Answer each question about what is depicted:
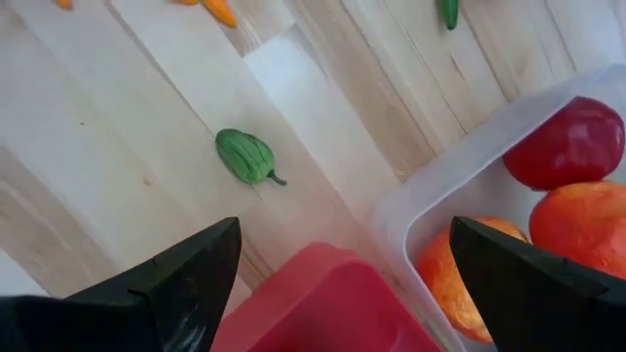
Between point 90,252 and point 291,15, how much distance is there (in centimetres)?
19.3

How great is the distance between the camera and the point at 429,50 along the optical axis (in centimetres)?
23.1

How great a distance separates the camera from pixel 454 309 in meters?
0.191

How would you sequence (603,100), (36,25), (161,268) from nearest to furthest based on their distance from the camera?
(161,268) → (36,25) → (603,100)

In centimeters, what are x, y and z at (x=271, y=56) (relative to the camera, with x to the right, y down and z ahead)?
(-2.9, -7.8, 20.4)

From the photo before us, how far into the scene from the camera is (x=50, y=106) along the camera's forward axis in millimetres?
177

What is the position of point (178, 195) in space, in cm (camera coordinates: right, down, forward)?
(-8.6, 1.1, 19.8)

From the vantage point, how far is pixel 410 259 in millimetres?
241

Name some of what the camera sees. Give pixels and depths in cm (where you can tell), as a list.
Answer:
- red bin (333, 303): 22.9 cm
- small green vegetable (247, 155): 19.0 cm
- clear bin (460, 186)
- tomato (573, 142): 19.3 cm

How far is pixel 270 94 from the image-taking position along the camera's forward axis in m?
0.206

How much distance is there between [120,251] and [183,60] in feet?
0.404

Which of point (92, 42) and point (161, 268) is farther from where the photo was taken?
point (92, 42)

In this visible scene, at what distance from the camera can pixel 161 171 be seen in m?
0.195

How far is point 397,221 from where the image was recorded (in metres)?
0.184

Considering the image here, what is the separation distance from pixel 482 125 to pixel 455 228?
174mm

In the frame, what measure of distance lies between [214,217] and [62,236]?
0.285ft

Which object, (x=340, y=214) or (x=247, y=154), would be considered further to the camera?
(x=340, y=214)

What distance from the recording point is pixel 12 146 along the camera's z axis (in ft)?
0.574
